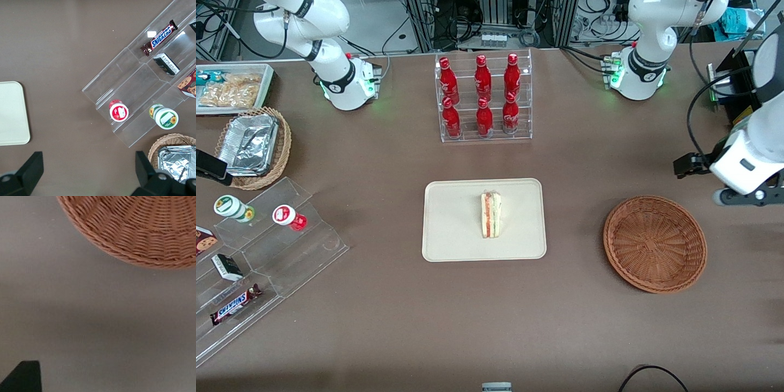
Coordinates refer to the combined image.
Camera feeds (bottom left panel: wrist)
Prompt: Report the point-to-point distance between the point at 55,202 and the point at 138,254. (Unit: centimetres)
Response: Somewhere around 14.8 cm.

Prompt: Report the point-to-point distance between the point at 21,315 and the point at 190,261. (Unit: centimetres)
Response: Somewhere around 30.2 cm.

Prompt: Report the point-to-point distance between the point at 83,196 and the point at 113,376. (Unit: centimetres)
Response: Somewhere around 31.5 cm.

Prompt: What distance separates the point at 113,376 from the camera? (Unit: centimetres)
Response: About 66.4 cm from the camera.

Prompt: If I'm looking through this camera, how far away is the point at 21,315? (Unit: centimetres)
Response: It's about 65.2 cm away.

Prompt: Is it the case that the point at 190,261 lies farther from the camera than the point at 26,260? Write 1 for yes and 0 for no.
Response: 0

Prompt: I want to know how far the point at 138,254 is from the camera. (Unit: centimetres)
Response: About 50.4 cm from the camera.

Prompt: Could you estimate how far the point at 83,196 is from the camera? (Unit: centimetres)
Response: Its depth is about 50.5 cm.

